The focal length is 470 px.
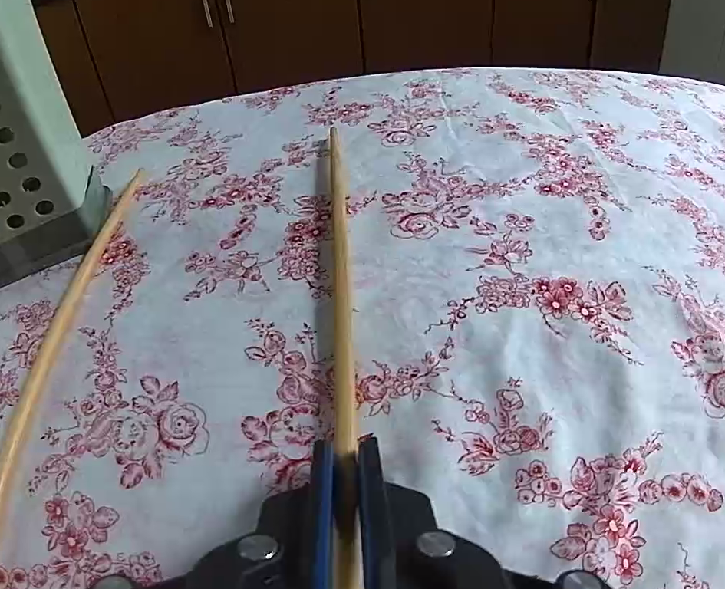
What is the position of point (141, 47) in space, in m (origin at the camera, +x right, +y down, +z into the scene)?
(-0.599, -0.702, 1.079)

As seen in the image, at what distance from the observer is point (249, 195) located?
22.4 centimetres

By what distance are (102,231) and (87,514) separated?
14.0cm

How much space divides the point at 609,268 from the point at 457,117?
14.2 centimetres

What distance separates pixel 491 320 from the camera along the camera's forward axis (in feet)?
0.527

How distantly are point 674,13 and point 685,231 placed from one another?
176.6 cm

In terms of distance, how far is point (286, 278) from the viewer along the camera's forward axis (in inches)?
7.12

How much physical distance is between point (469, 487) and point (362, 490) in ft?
0.141

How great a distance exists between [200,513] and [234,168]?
0.599 feet

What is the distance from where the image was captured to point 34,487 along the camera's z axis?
12.2cm

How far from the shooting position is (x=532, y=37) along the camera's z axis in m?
1.300

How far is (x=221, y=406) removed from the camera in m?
0.143

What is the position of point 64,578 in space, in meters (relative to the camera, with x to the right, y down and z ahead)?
(-0.090, 0.083, 0.101)

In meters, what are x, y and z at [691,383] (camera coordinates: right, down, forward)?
(0.118, 0.028, 0.136)

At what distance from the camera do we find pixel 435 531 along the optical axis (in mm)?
77

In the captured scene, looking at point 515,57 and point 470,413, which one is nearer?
point 470,413

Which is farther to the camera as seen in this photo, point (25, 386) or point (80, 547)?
point (25, 386)

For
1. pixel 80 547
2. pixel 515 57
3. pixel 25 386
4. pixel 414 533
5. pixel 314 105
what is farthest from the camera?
pixel 515 57

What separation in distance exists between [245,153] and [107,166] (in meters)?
0.099

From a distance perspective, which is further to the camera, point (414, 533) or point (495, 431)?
point (495, 431)

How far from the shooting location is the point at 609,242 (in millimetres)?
188

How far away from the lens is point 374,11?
1.173 meters

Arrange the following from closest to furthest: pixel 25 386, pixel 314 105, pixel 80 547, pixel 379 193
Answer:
pixel 80 547 → pixel 25 386 → pixel 379 193 → pixel 314 105
